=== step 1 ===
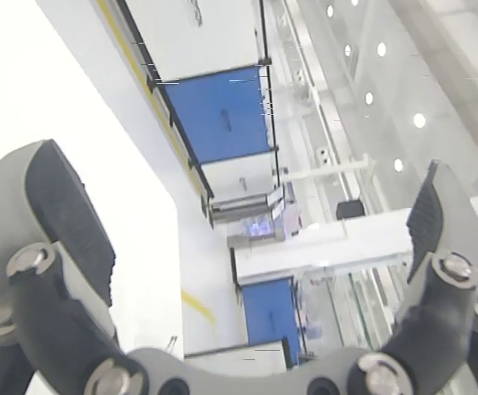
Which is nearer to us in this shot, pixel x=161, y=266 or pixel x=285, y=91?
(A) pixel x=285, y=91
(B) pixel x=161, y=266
B
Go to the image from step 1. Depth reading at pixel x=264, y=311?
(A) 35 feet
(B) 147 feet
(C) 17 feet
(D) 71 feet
C
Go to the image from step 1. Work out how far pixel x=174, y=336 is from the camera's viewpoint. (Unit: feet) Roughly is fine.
3 feet
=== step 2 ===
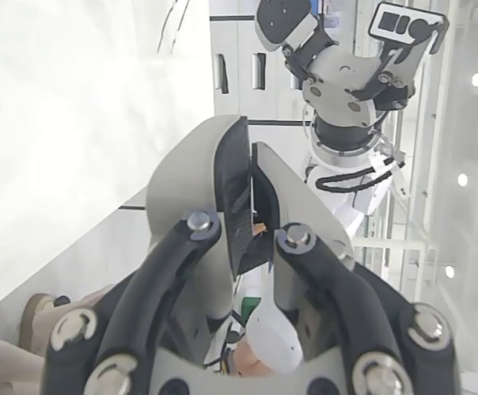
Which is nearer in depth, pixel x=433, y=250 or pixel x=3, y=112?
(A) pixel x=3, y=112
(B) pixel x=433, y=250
A
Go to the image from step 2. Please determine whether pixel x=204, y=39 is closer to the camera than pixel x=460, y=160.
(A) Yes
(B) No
A
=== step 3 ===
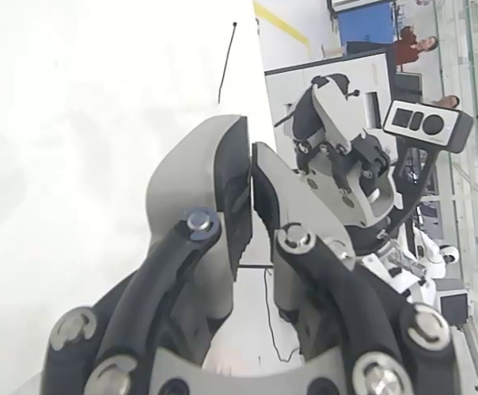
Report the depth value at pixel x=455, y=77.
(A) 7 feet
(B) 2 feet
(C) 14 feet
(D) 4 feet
C
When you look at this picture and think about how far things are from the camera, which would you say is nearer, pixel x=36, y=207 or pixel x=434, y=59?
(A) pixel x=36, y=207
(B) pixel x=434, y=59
A
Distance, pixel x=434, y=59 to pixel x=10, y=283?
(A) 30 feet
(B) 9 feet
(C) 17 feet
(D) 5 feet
C
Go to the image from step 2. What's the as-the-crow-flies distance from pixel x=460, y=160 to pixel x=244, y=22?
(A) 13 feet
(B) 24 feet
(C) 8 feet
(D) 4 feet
A
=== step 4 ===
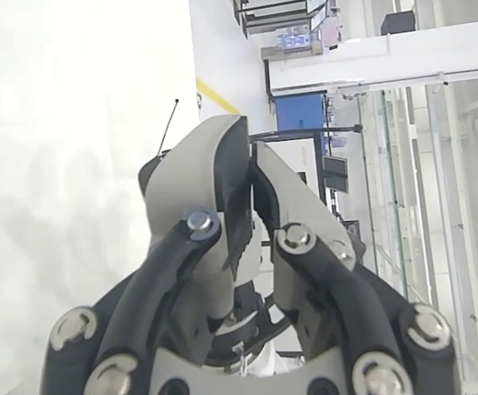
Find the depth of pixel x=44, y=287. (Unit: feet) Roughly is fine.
1 foot
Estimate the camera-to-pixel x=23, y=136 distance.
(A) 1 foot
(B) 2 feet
A
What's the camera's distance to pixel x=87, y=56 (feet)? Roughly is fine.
1 foot
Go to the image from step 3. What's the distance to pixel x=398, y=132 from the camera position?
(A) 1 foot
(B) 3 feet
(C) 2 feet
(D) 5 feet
A
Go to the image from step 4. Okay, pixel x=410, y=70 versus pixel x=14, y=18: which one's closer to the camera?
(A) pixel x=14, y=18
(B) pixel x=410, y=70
A
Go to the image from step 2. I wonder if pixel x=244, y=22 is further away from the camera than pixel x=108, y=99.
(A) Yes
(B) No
A
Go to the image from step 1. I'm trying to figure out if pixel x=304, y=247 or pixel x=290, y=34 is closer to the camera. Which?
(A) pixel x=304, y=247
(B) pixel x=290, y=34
A
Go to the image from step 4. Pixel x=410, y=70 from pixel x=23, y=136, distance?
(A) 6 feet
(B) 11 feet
B
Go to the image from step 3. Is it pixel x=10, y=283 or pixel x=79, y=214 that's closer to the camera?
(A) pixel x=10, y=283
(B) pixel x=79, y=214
A
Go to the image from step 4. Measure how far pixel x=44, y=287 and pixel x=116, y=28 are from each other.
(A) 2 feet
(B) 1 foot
B
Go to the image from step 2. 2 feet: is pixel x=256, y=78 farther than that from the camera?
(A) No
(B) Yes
B
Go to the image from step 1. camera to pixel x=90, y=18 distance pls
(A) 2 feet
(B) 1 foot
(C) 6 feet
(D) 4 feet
C
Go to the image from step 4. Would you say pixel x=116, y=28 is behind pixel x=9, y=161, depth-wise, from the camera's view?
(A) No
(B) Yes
B
